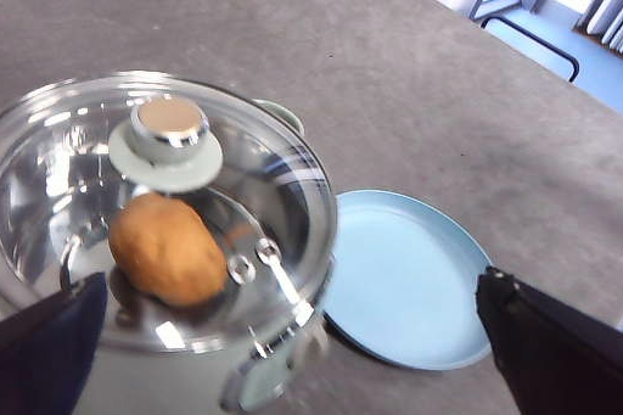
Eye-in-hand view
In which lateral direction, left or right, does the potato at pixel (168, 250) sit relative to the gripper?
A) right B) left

B) left

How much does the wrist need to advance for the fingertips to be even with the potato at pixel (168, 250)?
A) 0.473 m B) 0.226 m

B) 0.226 m

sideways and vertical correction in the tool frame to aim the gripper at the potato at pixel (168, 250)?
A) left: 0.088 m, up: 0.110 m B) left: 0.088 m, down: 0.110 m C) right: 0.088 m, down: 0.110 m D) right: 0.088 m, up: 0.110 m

B) left: 0.088 m, down: 0.110 m

